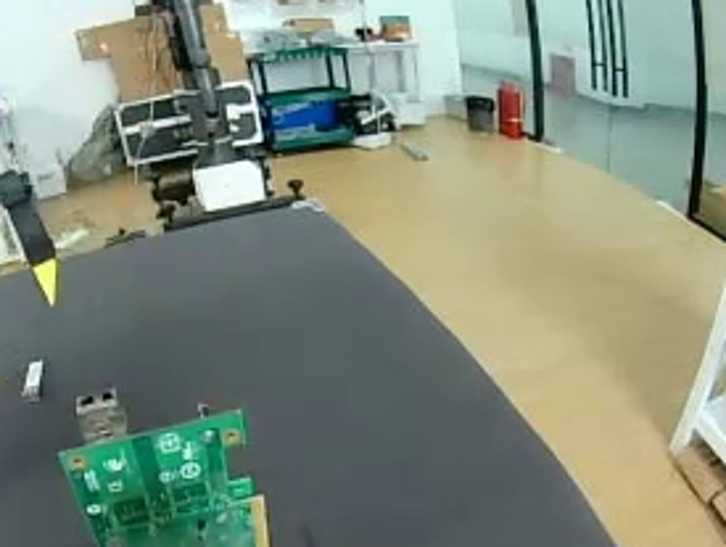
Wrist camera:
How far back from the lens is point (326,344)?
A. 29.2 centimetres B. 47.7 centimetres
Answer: B
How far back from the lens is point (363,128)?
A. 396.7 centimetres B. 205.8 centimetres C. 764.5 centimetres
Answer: A
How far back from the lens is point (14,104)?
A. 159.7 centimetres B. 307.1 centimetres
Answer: B
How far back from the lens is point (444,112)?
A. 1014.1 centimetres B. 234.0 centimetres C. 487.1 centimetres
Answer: C
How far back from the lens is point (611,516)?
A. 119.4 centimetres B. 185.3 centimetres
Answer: A
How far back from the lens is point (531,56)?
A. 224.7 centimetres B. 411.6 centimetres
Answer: B
